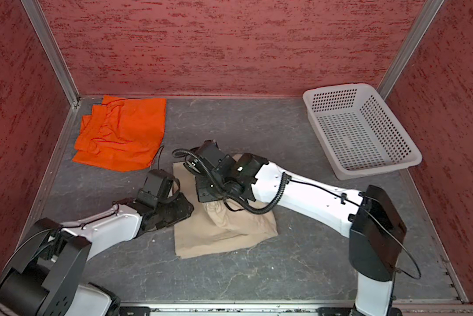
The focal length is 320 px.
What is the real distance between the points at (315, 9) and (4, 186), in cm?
103.0
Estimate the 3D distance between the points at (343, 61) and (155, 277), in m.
0.930
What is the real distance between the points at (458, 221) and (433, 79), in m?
0.418
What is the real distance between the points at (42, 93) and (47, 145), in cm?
17.5
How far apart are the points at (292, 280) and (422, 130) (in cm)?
64.4
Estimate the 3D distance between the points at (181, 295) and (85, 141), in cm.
57.0
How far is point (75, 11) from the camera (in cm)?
99.2
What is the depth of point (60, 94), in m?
1.202
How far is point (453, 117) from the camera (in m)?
0.893
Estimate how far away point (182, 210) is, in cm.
81.6
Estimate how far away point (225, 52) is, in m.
1.109
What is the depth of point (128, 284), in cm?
81.1
